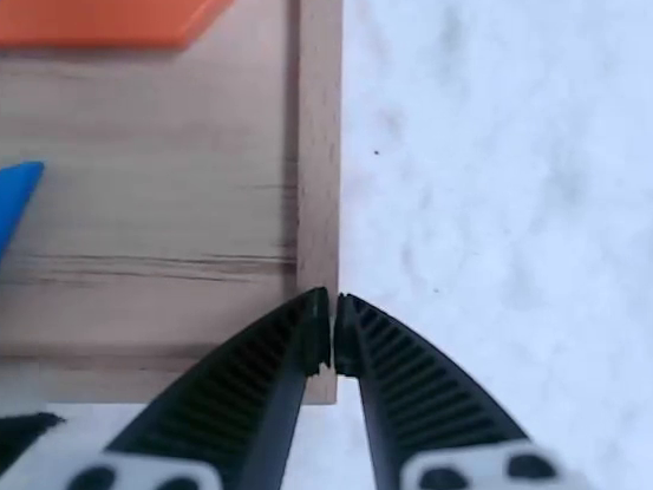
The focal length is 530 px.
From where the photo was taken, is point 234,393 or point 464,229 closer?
point 234,393

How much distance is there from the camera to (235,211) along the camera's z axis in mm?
133

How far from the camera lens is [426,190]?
0.437ft

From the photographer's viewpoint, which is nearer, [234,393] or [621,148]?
[234,393]

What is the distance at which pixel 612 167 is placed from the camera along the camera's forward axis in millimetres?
130

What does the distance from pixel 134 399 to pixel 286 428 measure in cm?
5.4

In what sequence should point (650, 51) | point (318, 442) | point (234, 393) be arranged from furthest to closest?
point (318, 442)
point (650, 51)
point (234, 393)

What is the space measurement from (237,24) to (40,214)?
0.07 metres

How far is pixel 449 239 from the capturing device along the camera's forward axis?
0.14 meters

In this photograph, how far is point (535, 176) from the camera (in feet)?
0.43

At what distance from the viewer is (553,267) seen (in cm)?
13.5

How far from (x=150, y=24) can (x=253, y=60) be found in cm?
2.3

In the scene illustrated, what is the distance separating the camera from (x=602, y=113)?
5.03 inches

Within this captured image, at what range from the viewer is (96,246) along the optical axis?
0.14m

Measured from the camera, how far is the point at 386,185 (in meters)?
0.13

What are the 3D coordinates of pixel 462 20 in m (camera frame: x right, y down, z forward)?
(0.033, -0.054, 0.125)

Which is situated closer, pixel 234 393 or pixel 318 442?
pixel 234 393

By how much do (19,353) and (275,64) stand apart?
3.83 inches

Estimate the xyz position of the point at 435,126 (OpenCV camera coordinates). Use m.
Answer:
(0.027, -0.029, 0.130)

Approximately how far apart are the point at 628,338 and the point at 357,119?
0.300 ft

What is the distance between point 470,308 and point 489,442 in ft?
0.20

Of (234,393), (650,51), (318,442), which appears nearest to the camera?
(234,393)

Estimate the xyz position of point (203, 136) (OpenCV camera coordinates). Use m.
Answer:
(-0.030, -0.026, 0.130)
